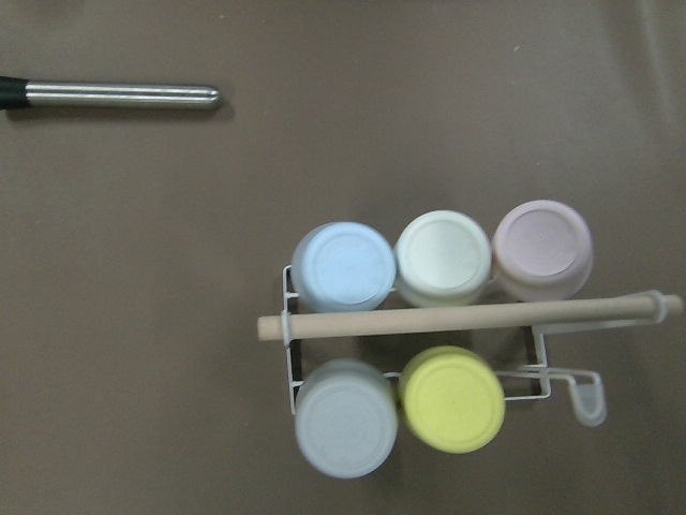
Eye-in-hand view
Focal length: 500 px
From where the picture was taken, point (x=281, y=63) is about 0.499 m away.
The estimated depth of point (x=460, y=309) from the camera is 0.289 m.
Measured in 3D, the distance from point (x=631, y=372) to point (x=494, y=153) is 0.244 m.
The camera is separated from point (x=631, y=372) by 0.463 m.
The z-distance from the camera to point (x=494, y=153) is 0.497 m.
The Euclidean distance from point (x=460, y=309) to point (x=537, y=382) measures 0.212 m.
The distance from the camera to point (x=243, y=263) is 0.454 m.
